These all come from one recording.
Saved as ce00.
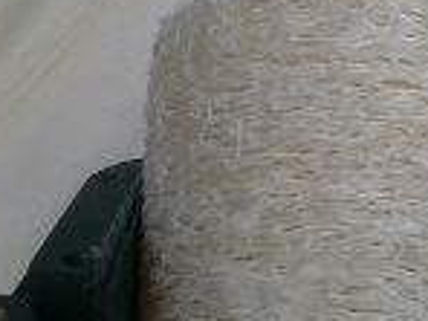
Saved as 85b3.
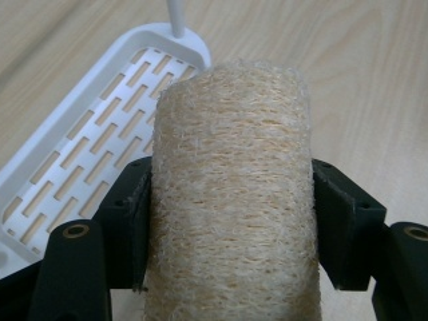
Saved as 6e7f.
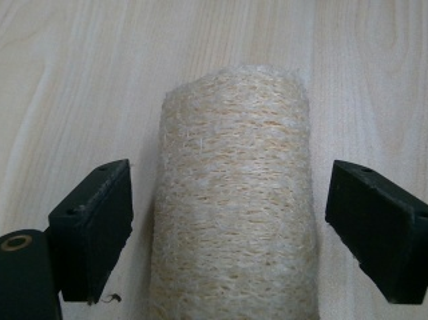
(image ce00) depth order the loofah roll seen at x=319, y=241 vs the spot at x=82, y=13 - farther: The spot at x=82, y=13
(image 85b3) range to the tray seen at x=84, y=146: 17 cm
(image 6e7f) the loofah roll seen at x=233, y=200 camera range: 7 cm
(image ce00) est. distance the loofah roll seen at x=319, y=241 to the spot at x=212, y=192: 1 cm
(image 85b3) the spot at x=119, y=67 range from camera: 18 cm
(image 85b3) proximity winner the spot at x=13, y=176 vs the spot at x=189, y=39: The spot at x=13, y=176
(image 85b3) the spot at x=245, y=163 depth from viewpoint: 6 cm
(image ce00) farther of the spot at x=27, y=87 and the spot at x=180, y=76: The spot at x=27, y=87
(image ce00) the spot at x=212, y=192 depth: 6 cm
